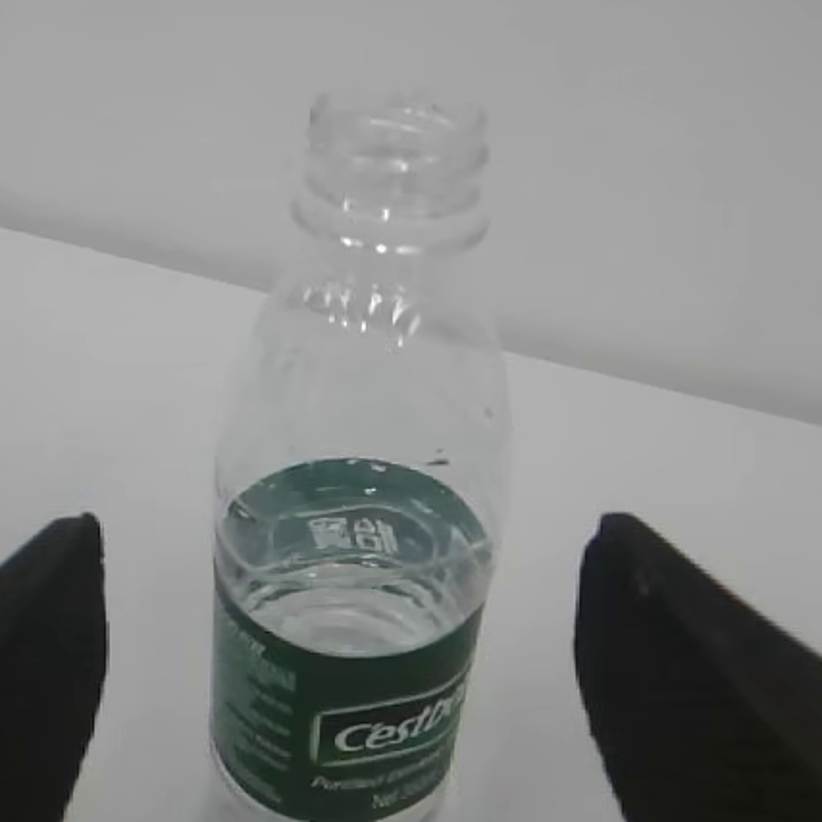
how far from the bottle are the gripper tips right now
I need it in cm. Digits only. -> 25.1
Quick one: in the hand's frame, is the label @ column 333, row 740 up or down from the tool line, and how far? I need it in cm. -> down 7.5
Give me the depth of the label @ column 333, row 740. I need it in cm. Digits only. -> 19.1
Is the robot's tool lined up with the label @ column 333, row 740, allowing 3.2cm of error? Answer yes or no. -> no
